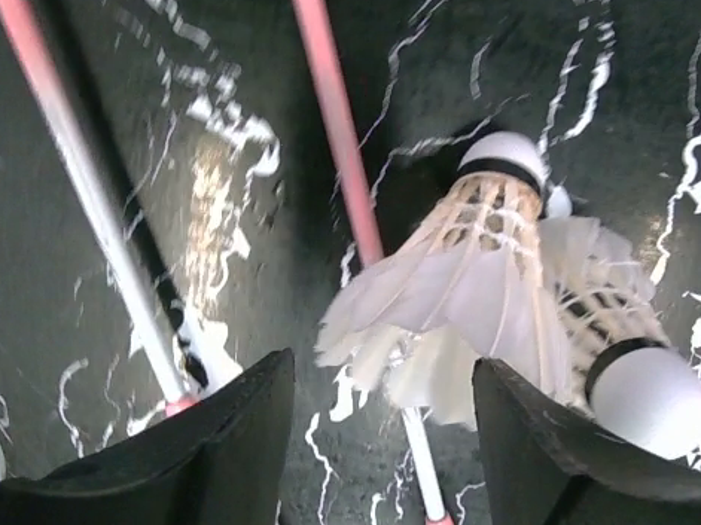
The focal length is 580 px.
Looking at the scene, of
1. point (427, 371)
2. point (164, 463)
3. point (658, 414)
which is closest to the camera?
point (164, 463)

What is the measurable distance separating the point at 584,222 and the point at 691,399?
77 mm

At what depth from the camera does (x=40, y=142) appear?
0.183m

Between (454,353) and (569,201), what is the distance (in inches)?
2.78

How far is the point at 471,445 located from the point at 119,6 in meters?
0.188

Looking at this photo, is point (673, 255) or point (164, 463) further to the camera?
point (673, 255)

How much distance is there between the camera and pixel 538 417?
97 mm

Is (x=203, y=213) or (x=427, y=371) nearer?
(x=427, y=371)

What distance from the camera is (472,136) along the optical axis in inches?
7.30

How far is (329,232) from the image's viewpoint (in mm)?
193

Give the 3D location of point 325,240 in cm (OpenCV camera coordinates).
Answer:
(-0.8, -0.7, 19.4)

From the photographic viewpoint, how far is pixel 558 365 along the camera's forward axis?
14.9 cm

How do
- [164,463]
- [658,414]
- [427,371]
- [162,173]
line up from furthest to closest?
[162,173], [427,371], [658,414], [164,463]

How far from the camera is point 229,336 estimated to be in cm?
20.2

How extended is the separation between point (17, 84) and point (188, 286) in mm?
77

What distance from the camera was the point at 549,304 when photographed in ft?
0.520

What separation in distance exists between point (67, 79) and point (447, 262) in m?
0.124

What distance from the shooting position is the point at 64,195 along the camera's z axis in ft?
0.616

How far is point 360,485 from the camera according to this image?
0.222 metres

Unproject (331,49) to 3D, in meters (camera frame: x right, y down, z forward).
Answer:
(-0.005, -0.061, 0.169)

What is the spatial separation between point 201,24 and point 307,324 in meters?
0.099

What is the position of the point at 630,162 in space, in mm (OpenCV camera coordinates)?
(93, -33, 189)

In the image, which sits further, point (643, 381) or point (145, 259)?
point (145, 259)
